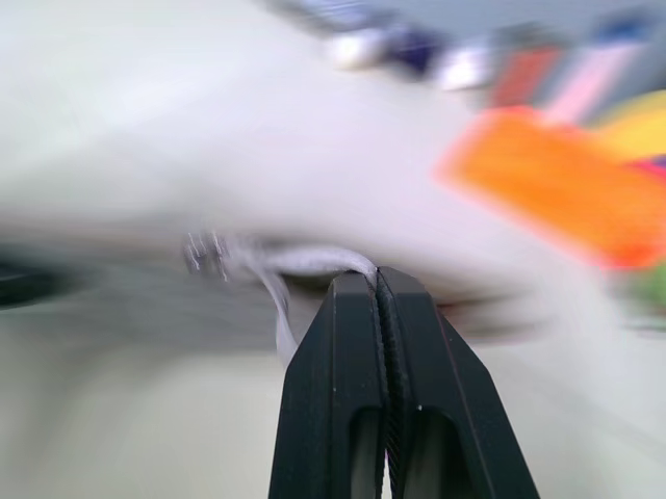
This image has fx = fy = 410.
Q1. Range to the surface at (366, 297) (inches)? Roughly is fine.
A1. Its depth is about 3 inches.

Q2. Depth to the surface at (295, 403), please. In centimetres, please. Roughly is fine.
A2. The depth is 6 centimetres.

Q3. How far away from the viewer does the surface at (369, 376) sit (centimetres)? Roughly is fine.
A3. It's about 6 centimetres away.

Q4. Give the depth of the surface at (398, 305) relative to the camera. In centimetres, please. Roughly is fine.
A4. Estimated at 8 centimetres.

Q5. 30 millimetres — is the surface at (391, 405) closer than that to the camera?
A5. no

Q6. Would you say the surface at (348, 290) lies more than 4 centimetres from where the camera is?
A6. yes

